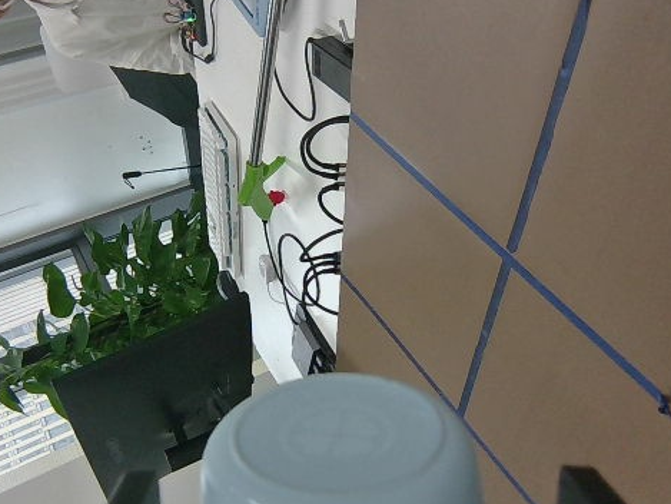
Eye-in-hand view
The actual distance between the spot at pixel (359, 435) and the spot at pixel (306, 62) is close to 31 inches.
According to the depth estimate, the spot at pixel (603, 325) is 19 inches from the camera.
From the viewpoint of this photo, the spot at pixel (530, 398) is 23 inches away.
